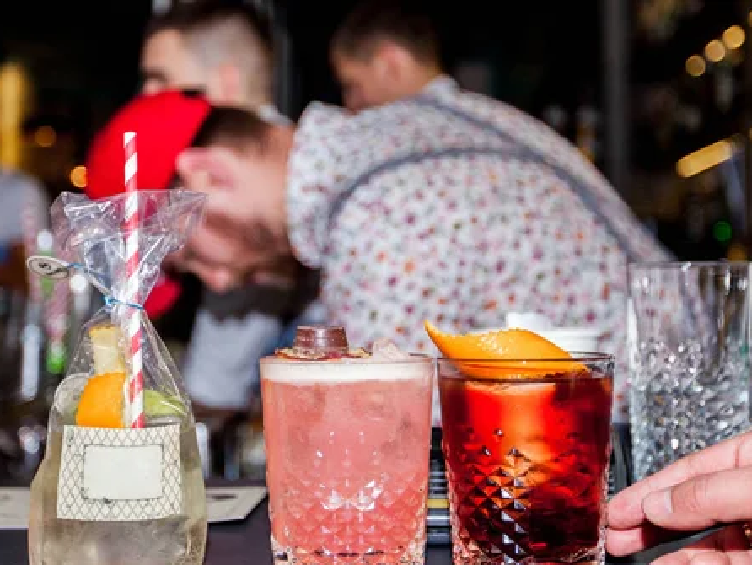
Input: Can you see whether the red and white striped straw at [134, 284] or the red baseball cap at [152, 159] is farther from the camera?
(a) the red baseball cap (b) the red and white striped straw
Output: (a) the red baseball cap
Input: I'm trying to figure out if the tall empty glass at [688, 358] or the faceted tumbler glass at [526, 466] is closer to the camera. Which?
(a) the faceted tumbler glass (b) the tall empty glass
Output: (a) the faceted tumbler glass
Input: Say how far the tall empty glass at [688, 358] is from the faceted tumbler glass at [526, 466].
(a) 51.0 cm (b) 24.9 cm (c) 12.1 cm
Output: (b) 24.9 cm
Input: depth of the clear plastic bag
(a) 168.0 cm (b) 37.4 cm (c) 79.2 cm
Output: (c) 79.2 cm
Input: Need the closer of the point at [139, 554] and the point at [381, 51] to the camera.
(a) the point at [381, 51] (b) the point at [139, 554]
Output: (b) the point at [139, 554]
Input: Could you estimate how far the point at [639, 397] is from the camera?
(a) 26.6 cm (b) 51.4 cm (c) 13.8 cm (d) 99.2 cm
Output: (d) 99.2 cm
